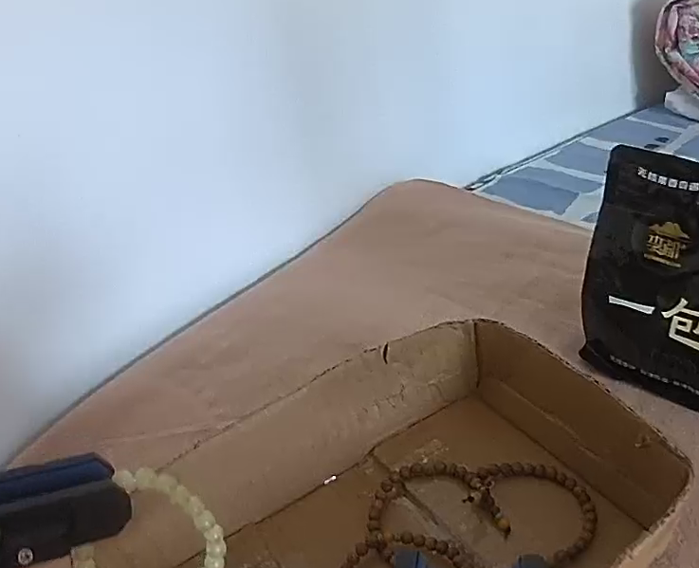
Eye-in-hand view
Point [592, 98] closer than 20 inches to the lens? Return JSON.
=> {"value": false}
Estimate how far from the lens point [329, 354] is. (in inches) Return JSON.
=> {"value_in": 16.8}
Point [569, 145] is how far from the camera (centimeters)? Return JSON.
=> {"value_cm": 82.1}
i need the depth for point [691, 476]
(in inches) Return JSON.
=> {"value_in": 8.2}
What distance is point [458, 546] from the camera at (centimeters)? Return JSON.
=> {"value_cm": 26.4}
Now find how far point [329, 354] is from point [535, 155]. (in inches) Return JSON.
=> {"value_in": 21.4}
